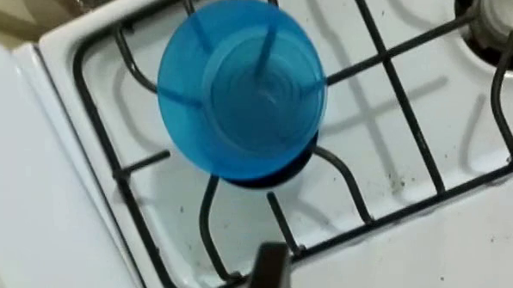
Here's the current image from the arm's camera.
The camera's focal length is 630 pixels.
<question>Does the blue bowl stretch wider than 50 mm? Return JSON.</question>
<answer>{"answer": true}</answer>
